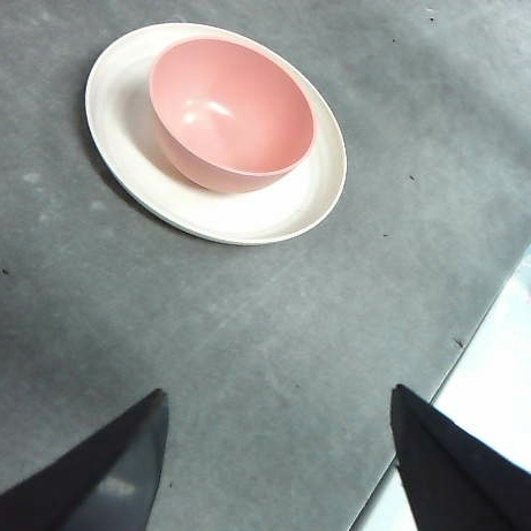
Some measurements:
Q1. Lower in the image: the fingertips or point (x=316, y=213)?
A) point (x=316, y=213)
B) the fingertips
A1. B) the fingertips

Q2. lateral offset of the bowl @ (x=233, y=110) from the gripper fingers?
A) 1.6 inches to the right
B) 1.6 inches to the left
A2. B) 1.6 inches to the left

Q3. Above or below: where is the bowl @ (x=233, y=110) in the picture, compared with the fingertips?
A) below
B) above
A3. B) above

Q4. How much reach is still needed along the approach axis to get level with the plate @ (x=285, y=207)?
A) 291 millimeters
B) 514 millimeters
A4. A) 291 millimeters

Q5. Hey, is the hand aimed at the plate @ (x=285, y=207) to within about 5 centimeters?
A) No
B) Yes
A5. B) Yes

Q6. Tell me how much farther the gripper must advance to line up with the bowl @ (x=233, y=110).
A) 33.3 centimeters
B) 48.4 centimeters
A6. A) 33.3 centimeters

